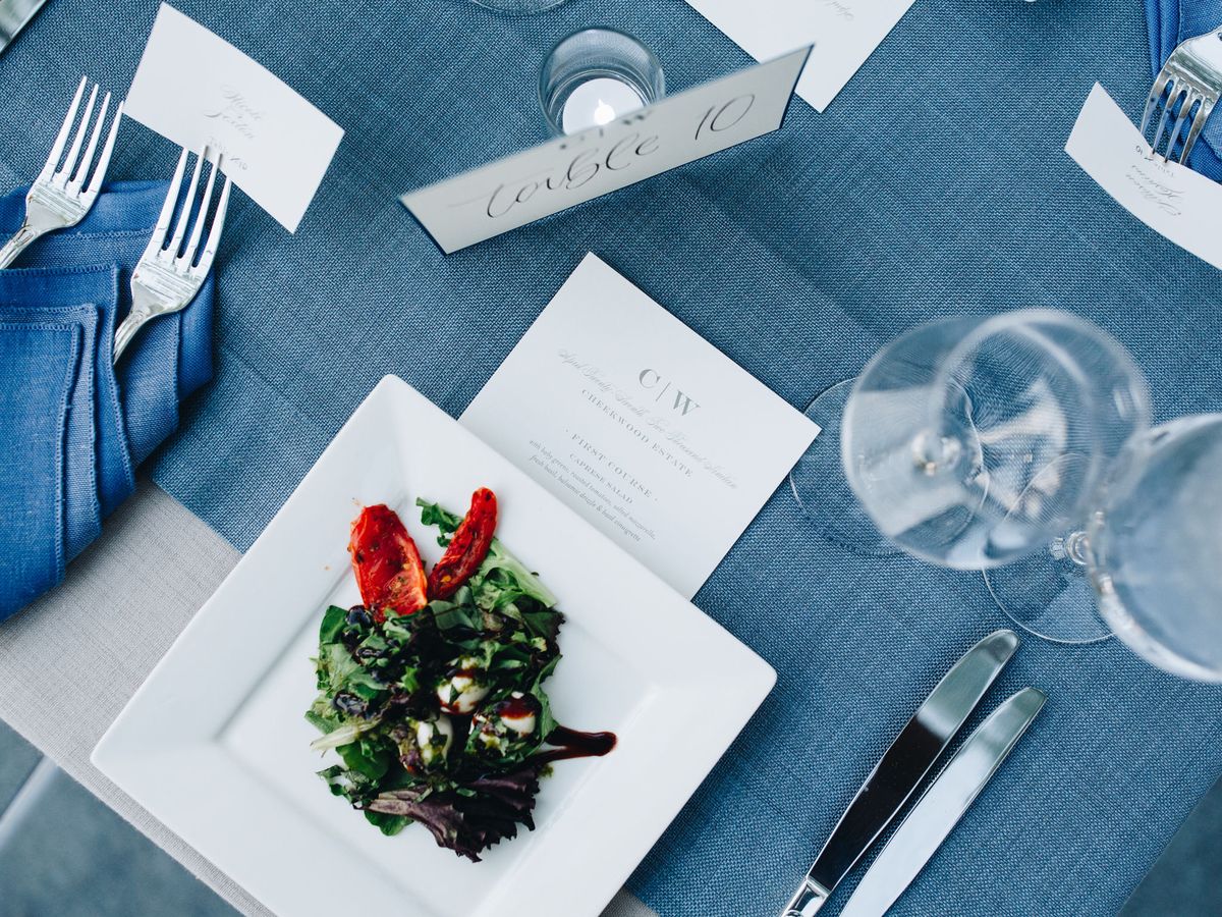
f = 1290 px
Estimate the distance between the camera and the mixed salad green located at (441, 690). Use a full sentence. -> Measured from the camera, the mixed salad green located at (441, 690) is 52.0cm away.
Give an estimate of the distance between the second wine glass located at (990, 439) and the silver fork located at (173, 259). Use a full sentence. -> distance from the second wine glass located at (990, 439) to the silver fork located at (173, 259) is roughly 35.1cm
Find the depth of the glass votive holder located at (598, 79). Use a full sentence. -> The camera is separated from the glass votive holder located at (598, 79) by 56.5cm.
What distance is the second wine glass located at (990, 439) from the camera at? Use a full sentence. -> The camera sees the second wine glass located at (990, 439) at a depth of 49.5cm.
depth from camera for the white menu card located at (640, 426)
Use a full sentence. -> Measured from the camera, the white menu card located at (640, 426) is 55.6cm away.
Please tell me the depth of the point at (621, 241) as seen from the camera. Use a full sentence. -> The distance between the lens and the point at (621, 241) is 56.7cm.
For this image, determine the depth of the silver fork located at (173, 259). Use a full sentence. -> The distance between the lens and the silver fork located at (173, 259) is 56.0cm.
